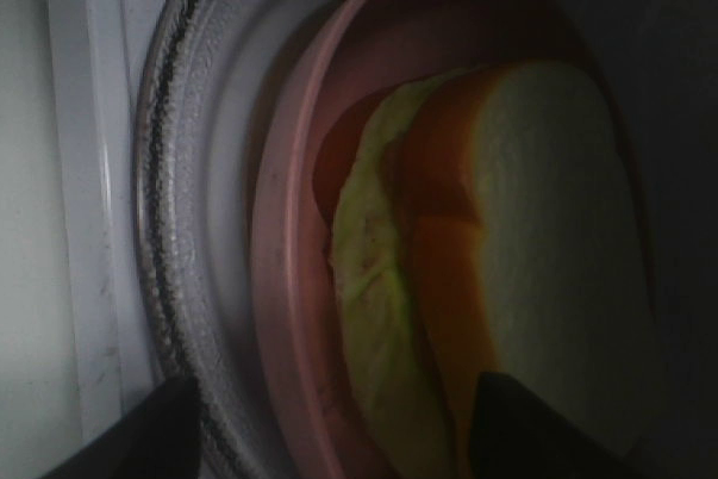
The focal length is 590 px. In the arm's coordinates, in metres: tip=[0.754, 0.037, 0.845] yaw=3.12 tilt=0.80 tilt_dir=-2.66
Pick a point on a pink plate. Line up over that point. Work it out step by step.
Pink plate: pixel (283, 299)
Going straight down, the gripper lands at: (299, 408)
Error right in the image ~ -0.003 m
Error up in the image ~ 0.024 m
Image right, in the arm's axes = (cos(yaw), sin(yaw)) = (cos(3.12), sin(3.12)) = (-1.000, 0.022)
Image up, in the arm's axes = (-sin(yaw), cos(yaw)) = (-0.022, -1.000)
Move = error right * image right + error up * image up = -0.003 * (-1.000, 0.022) + 0.024 * (-0.022, -1.000) = (0.002, -0.024) m
Target = tip + move = (0.754, 0.037) + (0.002, -0.024) = (0.756, 0.013) m
Length of the move = sqrt(0.002**2 + (-0.024)**2) = 0.024 m
Lined up before the move (within 0.02 m)? 0.024 >= 0.02, so no
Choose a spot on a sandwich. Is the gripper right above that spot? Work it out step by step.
Sandwich: pixel (528, 238)
Going straight down, the gripper lands at: (299, 408)
Error right in the image ~ 0.068 m
Error up in the image ~ 0.038 m
Image right, in the arm's axes = (cos(yaw), sin(yaw)) = (cos(3.12), sin(3.12)) = (-1.000, 0.022)
Image up, in the arm's axes = (-sin(yaw), cos(yaw)) = (-0.022, -1.000)
Move = error right * image right + error up * image up = 0.068 * (-1.000, 0.022) + 0.038 * (-0.022, -1.000) = (-0.069, -0.037) m
Target = tip + move = (0.754, 0.037) + (-0.069, -0.037) = (0.685, 0.000) m
Length of the move = sqrt((-0.069)**2 + (-0.037)**2) = 0.078 m
Lined up (within 0.02 m)? 0.078 >= 0.02, so no
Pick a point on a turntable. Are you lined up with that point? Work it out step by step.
Turntable: pixel (183, 238)
Going straight down, the gripper lands at: (299, 408)
Error right in the image ~ -0.008 m
Error up in the image ~ 0.038 m
Image right, in the arm's axes = (cos(yaw), sin(yaw)) = (cos(3.12), sin(3.12)) = (-1.000, 0.022)
Image up, in the arm's axes = (-sin(yaw), cos(yaw)) = (-0.022, -1.000)
Move = error right * image right + error up * image up = -0.008 * (-1.000, 0.022) + 0.038 * (-0.022, -1.000) = (0.007, -0.038) m
Target = tip + move = (0.754, 0.037) + (0.007, -0.038) = (0.761, -0.001) m
Length of the move = sqrt(0.007**2 + (-0.038)**2) = 0.039 m
Lined up (within 0.02 m)? 0.039 >= 0.02, so no
